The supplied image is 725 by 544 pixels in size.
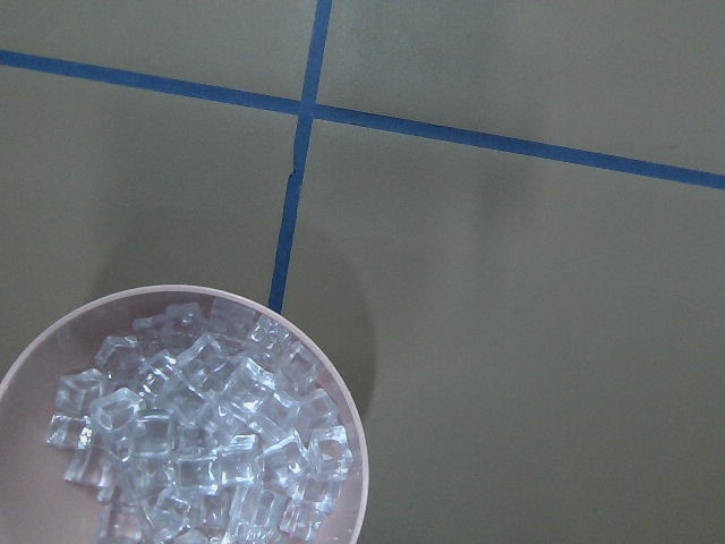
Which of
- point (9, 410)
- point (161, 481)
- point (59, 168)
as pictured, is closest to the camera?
point (9, 410)

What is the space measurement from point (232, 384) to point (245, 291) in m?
0.077

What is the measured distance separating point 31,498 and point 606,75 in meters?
0.455

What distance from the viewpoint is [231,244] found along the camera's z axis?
1.193 feet

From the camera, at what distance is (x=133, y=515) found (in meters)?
0.324

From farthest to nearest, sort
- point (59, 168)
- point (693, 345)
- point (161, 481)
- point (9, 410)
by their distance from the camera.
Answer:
point (693, 345) → point (59, 168) → point (161, 481) → point (9, 410)

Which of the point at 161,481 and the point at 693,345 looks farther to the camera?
the point at 693,345

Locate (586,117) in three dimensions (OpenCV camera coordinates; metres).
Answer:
(0.157, -0.108, 0.370)

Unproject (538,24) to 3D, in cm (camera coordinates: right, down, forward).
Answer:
(12.2, -17.2, 36.7)

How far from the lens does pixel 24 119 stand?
0.354 metres

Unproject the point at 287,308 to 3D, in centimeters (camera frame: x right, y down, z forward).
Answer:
(-5.4, 2.7, 36.7)

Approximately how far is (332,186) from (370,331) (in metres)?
0.105

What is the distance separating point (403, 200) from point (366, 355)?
4.43 inches

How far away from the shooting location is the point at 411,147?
14.41 inches

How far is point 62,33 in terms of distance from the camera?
35.3 centimetres

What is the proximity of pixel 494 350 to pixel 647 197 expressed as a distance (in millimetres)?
155

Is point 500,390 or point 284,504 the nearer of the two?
point 284,504

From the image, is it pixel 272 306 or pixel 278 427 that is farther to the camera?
pixel 272 306

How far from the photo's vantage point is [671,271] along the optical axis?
1.239 ft

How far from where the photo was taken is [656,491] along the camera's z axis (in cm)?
38.3

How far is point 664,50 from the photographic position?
371 mm

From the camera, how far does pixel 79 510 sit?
0.321 meters

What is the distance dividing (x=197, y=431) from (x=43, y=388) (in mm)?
89
